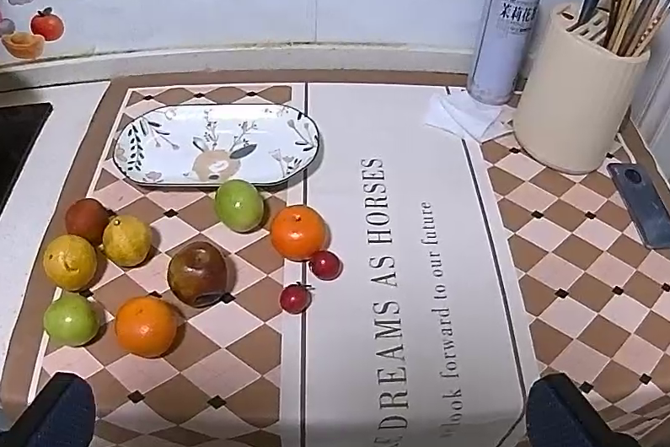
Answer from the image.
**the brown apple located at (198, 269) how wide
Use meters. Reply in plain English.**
Side to side, the width of the brown apple located at (198, 269) is about 0.063 meters.

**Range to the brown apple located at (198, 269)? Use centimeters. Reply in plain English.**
In this image, the depth of the brown apple located at (198, 269) is roughly 52.6 centimeters.

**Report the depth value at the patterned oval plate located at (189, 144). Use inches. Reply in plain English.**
In camera coordinates, the patterned oval plate located at (189, 144) has a depth of 28.0 inches.

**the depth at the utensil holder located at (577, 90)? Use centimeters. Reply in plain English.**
Seen from the camera, the utensil holder located at (577, 90) lies at a depth of 59.4 centimeters.

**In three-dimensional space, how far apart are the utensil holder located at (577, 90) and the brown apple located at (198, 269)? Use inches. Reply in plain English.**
The distance from the utensil holder located at (577, 90) to the brown apple located at (198, 269) is 20.2 inches.

